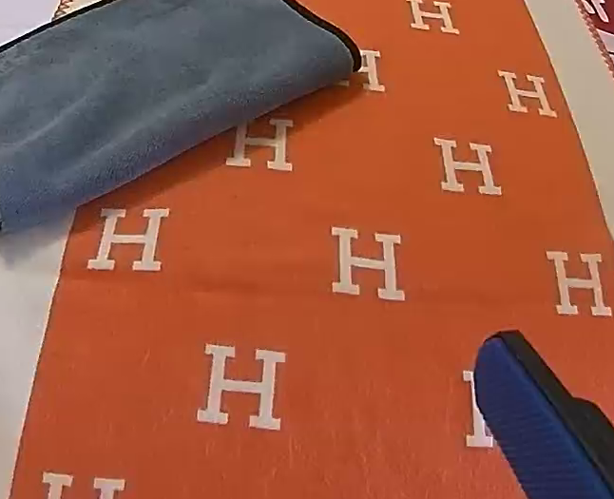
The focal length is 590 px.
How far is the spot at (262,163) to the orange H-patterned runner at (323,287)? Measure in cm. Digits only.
9.9
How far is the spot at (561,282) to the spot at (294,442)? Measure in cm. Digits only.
19.9
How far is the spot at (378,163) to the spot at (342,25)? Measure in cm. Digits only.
15.1
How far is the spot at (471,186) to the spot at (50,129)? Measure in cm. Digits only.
29.2
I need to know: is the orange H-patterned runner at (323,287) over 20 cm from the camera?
yes
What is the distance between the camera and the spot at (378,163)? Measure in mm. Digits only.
397
